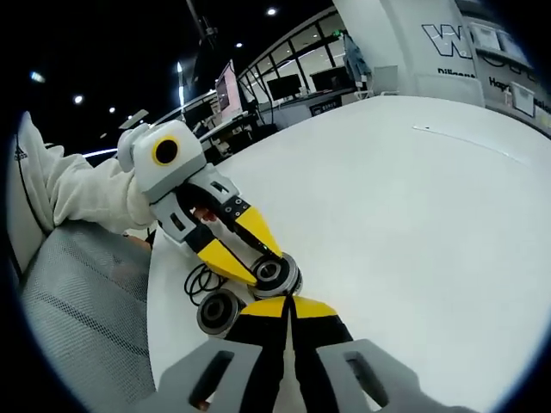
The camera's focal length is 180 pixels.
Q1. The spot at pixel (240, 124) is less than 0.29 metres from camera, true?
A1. No.

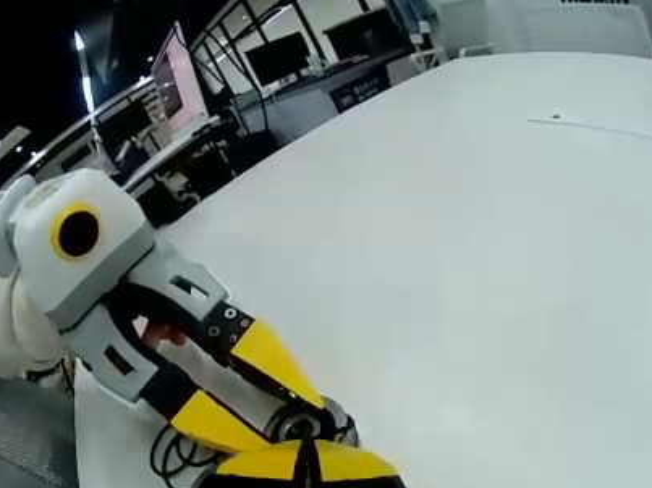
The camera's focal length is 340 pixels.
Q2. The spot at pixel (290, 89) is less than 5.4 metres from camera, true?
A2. Yes.

